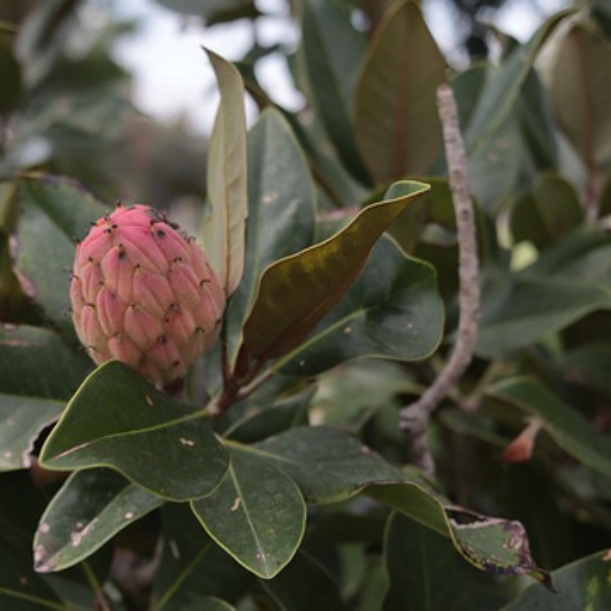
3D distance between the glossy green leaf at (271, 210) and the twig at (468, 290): 85 millimetres
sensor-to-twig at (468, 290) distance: 601 millimetres
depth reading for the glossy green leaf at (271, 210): 627 millimetres
